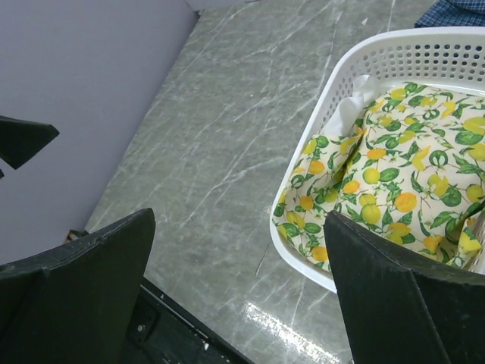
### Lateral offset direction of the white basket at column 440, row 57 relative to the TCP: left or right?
Right

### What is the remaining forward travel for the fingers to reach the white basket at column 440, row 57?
~11.7 in

